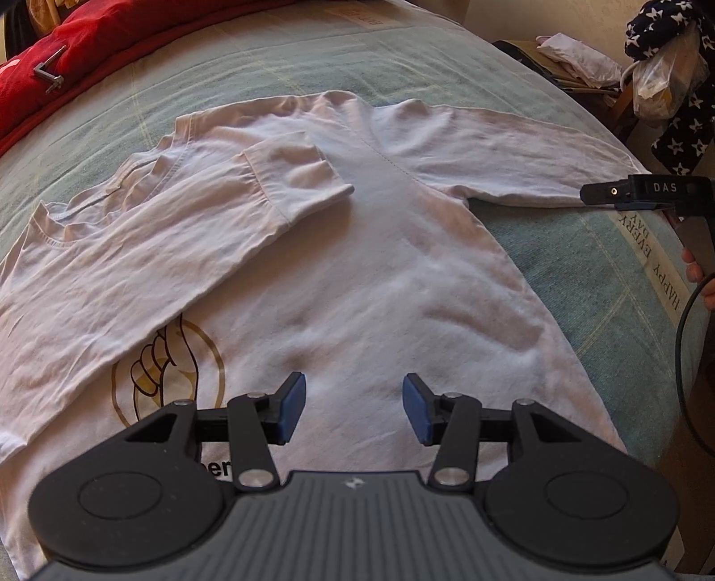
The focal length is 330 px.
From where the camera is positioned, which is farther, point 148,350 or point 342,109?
point 342,109

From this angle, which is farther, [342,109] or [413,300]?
[342,109]

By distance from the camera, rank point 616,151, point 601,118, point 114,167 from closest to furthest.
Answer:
point 114,167 → point 616,151 → point 601,118

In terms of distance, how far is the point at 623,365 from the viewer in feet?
0.653

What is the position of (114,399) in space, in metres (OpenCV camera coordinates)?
(-0.146, 0.059, 0.158)

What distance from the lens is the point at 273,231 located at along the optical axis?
196 millimetres

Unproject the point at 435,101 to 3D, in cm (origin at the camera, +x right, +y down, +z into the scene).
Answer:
(8.9, -22.0, 31.1)

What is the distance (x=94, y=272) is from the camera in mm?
189

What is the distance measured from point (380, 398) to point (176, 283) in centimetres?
13.8

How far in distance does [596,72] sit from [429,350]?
1.141 meters

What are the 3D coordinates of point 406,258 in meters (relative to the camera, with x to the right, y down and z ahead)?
(0.034, -0.028, 0.210)

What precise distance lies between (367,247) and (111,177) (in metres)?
0.255

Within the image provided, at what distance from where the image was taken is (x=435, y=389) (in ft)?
0.586

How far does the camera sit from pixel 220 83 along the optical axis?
30.1cm

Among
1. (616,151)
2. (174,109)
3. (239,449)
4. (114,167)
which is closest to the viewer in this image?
(239,449)

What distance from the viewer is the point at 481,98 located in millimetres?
329

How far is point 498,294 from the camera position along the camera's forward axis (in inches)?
8.04

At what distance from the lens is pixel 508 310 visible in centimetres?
20.1

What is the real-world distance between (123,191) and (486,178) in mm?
316

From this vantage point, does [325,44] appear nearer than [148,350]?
No

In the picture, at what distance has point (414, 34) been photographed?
408 mm

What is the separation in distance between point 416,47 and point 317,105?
26.0 cm

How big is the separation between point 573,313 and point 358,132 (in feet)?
0.736
